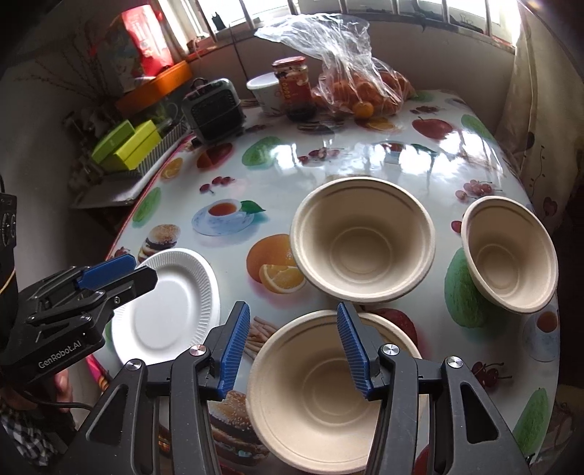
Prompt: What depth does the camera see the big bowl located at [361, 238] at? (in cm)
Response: 23.4 centimetres

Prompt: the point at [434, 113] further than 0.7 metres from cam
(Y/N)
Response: N

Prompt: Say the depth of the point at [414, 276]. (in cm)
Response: 15.7 centimetres

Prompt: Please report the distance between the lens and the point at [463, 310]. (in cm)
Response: 16.9 centimetres

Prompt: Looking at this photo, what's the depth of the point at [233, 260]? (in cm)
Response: 26.8 centimetres

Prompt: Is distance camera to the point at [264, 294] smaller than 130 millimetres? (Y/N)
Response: N

